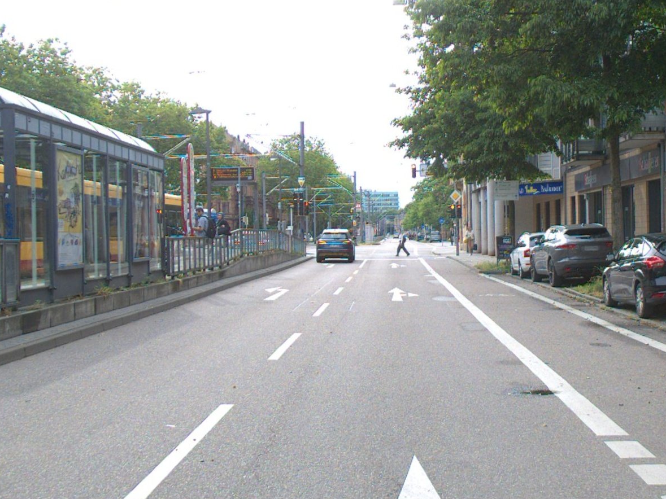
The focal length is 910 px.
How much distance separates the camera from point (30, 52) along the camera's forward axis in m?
77.1

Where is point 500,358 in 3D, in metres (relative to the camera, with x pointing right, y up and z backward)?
(2.02, -1.26, -10.91)

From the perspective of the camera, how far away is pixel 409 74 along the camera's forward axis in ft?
122

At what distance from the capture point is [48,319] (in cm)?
1356

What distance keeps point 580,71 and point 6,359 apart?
15.1m

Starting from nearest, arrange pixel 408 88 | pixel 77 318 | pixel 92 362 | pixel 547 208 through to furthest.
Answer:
pixel 92 362 → pixel 77 318 → pixel 408 88 → pixel 547 208

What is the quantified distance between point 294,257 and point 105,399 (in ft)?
125

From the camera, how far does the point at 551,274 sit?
2552cm

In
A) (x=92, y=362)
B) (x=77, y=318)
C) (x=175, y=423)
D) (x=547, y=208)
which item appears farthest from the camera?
(x=547, y=208)

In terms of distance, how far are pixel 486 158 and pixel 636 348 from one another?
21954 mm

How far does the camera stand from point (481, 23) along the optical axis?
2037cm

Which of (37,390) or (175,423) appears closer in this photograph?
(175,423)

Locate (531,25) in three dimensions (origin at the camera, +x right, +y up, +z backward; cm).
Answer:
(421, 455, -1899)

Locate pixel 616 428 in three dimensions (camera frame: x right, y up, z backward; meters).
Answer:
(2.16, -1.31, -6.82)

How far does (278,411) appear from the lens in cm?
771

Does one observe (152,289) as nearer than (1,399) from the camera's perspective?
No

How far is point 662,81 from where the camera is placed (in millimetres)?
20251

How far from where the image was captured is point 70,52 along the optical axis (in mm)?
80024

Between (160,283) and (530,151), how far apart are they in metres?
23.4

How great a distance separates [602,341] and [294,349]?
4251 mm

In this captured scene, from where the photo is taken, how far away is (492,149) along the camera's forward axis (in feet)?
109

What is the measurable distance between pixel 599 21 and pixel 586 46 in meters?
2.76

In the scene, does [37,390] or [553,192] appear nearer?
[37,390]
